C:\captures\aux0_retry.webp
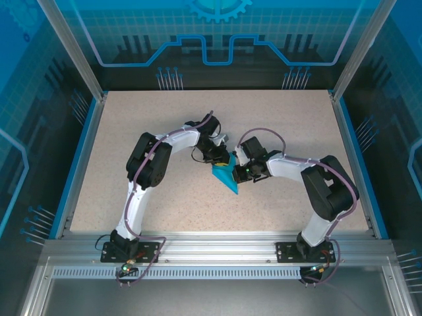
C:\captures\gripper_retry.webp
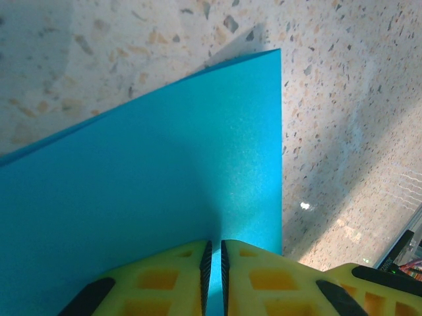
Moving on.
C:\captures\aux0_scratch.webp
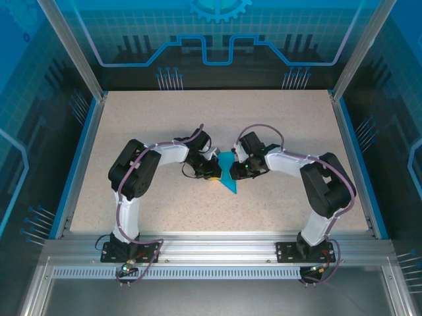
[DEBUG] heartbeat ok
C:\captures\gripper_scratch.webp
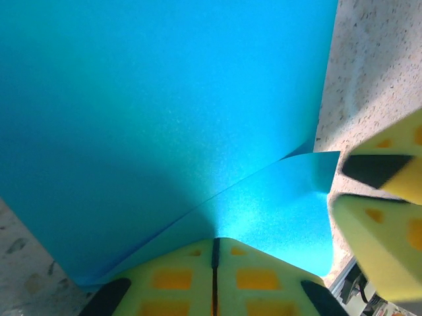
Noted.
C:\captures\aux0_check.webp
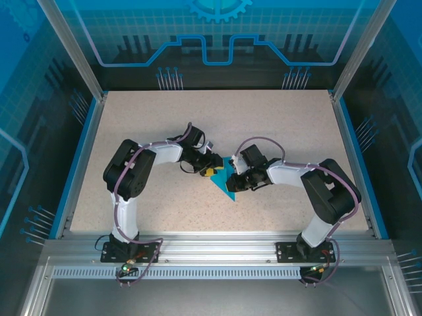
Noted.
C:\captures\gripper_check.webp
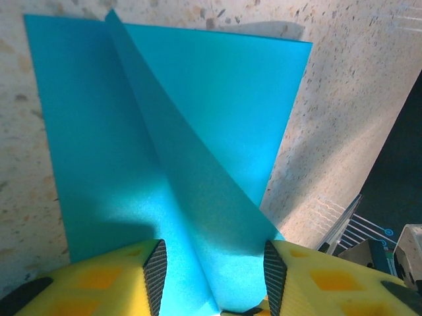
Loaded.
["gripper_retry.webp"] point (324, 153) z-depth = 12 cm
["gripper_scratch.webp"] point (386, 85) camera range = 15 cm
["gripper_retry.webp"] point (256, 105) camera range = 8 cm
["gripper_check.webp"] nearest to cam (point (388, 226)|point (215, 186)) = point (215, 186)
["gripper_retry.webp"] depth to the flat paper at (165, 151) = 6 cm
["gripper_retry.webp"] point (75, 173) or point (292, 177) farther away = point (292, 177)
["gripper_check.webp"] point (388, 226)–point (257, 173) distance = 66 cm
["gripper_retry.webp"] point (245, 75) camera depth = 7 cm
